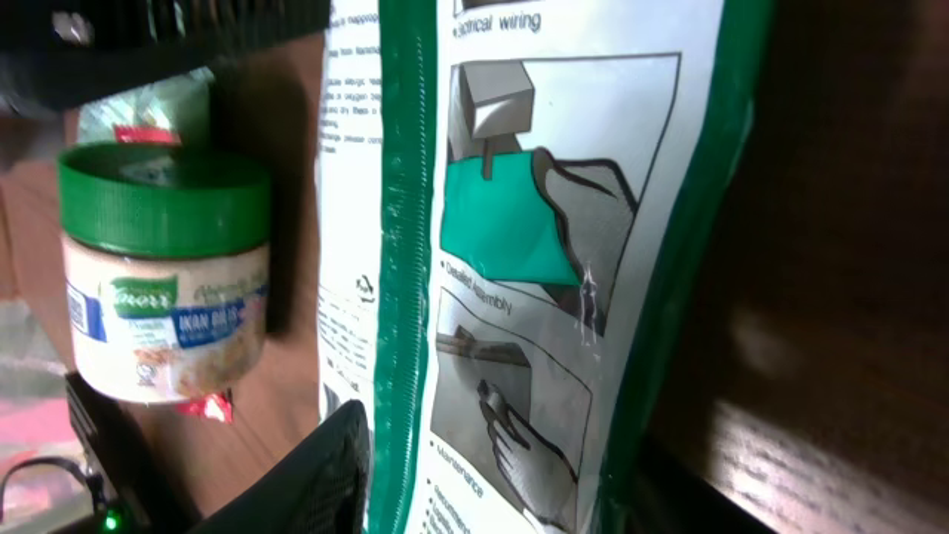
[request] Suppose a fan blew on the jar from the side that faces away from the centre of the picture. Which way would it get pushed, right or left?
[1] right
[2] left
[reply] 1
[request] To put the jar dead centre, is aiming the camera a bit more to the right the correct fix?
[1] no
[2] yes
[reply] 1
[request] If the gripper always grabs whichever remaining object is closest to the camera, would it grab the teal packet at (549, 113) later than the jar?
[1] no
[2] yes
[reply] 1
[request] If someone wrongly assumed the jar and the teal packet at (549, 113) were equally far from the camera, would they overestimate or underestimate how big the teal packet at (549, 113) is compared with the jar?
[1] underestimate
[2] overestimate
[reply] 2
